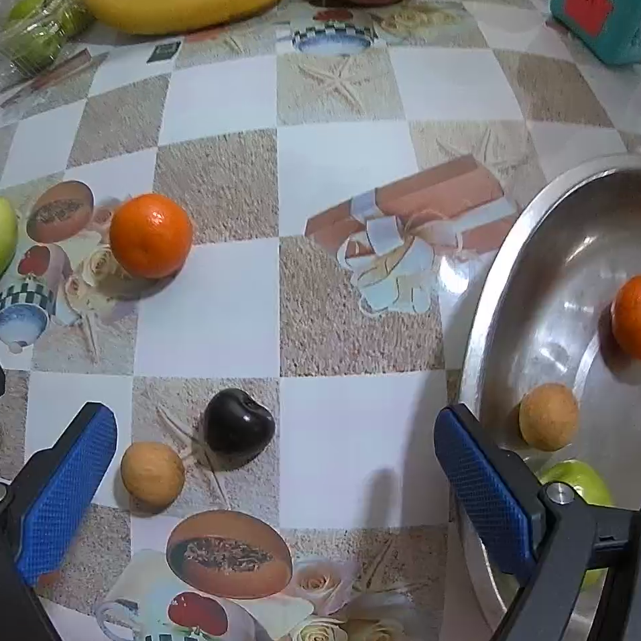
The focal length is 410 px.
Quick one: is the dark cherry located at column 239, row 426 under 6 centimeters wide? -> yes
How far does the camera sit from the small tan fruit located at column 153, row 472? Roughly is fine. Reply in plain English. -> It's 14 centimeters away.
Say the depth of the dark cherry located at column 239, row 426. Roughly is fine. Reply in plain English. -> It's 14 centimeters away.
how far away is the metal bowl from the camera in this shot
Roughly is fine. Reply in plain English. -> It's about 14 centimeters away.
